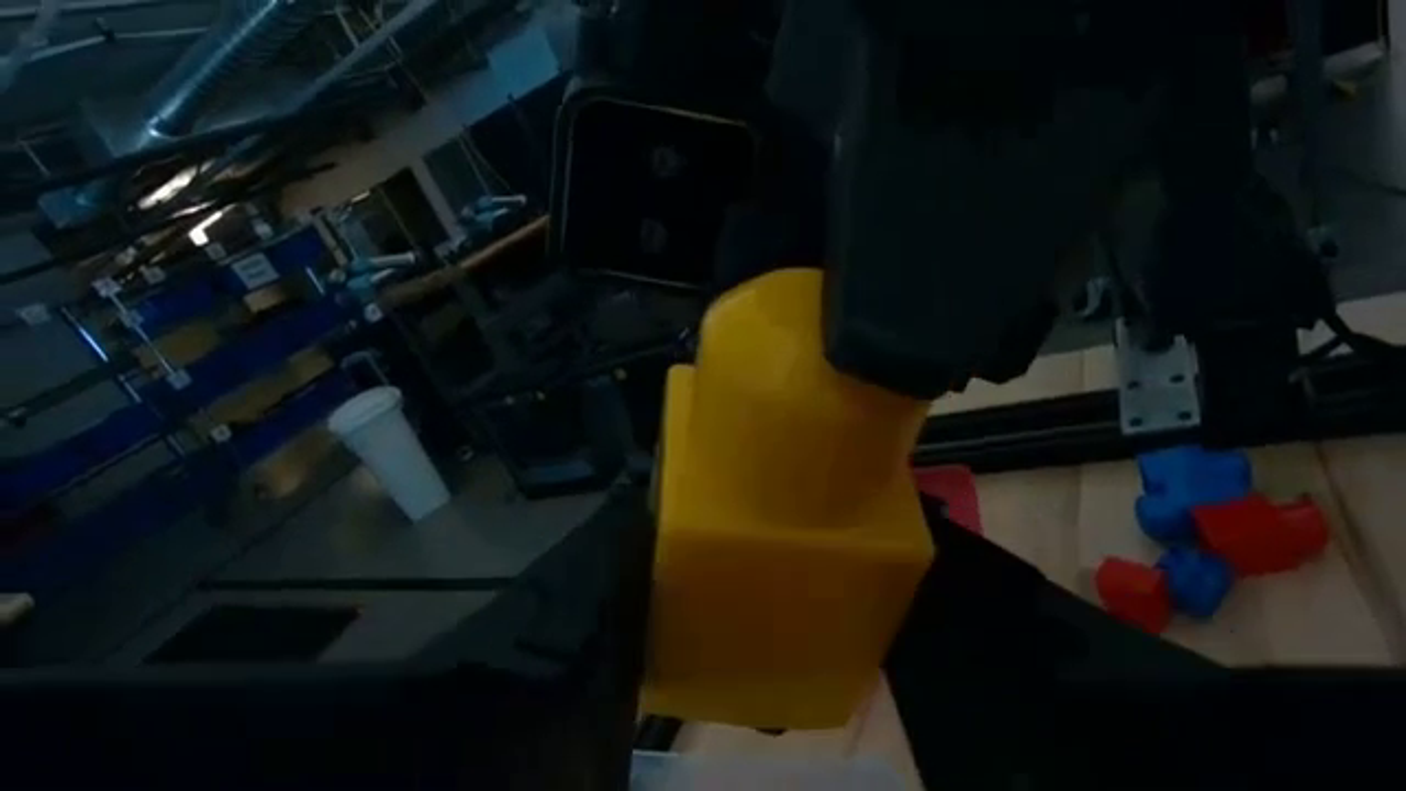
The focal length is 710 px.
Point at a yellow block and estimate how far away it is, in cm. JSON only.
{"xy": [794, 556], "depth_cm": 7.7}
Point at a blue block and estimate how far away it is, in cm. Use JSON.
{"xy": [1194, 475], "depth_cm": 44.5}
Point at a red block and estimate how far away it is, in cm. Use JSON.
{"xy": [1130, 583], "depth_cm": 39.9}
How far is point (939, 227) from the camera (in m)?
0.071
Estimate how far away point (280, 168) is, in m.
4.950
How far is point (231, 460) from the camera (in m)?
4.289
